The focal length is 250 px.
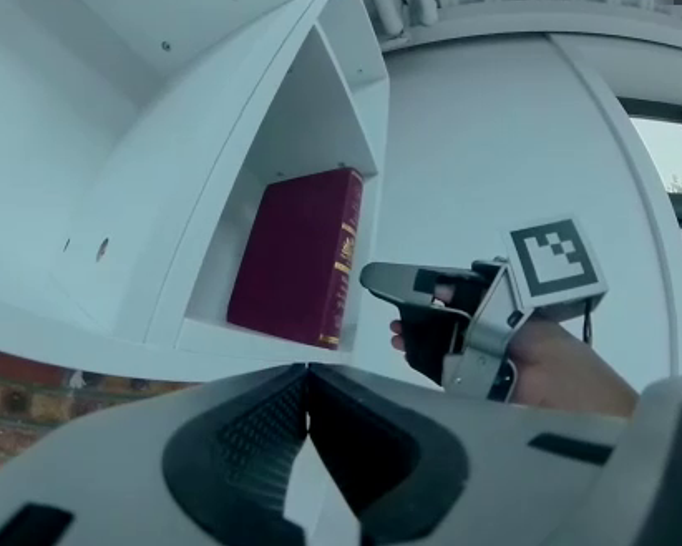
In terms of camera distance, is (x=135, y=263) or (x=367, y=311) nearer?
(x=135, y=263)

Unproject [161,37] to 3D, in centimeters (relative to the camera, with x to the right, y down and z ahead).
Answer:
(-21.3, -28.6, 17.9)

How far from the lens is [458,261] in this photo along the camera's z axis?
2.130 feet

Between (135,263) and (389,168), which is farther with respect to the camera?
(389,168)

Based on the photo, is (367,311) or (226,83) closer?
(226,83)

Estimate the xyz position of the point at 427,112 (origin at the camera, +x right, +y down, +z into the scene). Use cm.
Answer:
(35.5, -61.8, 85.1)

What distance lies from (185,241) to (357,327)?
0.274 m

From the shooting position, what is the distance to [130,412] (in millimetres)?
55

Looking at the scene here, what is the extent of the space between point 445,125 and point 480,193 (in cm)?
32.4

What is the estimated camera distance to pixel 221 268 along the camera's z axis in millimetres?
387

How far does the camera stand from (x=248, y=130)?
125 millimetres

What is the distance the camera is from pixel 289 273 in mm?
291

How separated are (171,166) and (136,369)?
0.098 metres

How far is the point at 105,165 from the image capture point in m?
0.196

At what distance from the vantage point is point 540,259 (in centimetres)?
15.2

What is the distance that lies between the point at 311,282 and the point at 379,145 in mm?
312

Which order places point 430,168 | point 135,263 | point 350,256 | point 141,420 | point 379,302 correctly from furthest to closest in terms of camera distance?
point 430,168 > point 379,302 > point 350,256 > point 135,263 > point 141,420

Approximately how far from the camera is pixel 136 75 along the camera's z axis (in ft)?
0.677

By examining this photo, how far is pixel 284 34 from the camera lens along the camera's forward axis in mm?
144

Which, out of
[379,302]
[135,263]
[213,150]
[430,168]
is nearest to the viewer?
[135,263]

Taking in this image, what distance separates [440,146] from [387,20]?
606 mm

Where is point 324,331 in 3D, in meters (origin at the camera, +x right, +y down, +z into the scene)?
(-0.016, 0.059, 0.253)

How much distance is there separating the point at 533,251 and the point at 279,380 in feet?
0.584
